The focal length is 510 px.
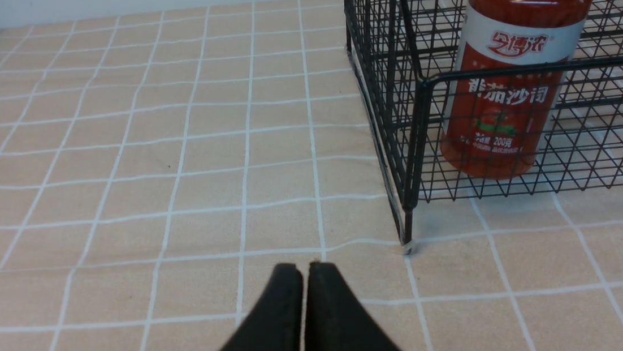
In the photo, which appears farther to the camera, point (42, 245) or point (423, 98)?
point (42, 245)

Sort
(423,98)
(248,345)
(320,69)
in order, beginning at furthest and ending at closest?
(320,69)
(423,98)
(248,345)

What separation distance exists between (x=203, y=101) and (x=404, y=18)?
233 mm

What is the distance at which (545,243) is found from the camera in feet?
0.962

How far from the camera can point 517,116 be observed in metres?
0.246

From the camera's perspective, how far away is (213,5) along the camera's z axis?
0.553 meters

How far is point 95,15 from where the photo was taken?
549 mm

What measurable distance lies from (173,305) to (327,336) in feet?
0.691

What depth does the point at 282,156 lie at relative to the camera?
0.363m

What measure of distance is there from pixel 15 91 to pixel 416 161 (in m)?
0.380

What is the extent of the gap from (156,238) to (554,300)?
0.225 metres

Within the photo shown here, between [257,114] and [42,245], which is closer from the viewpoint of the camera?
[42,245]

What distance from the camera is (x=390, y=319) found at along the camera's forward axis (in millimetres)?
263

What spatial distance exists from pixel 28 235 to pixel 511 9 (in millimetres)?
301

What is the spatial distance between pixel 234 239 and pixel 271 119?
122 millimetres

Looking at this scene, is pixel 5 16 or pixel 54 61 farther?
pixel 5 16

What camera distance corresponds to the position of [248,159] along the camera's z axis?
0.362 metres

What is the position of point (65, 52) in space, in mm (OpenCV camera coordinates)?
(-243, -121, 497)

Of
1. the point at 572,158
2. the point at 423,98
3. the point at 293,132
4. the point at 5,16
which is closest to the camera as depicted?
the point at 423,98

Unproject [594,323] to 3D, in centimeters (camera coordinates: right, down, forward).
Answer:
(13.8, 7.2, 25.6)

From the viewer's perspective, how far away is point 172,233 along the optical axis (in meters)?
0.313

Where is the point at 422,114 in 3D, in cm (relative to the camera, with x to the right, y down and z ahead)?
(4.8, -2.6, 22.1)

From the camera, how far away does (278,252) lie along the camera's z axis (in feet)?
0.978
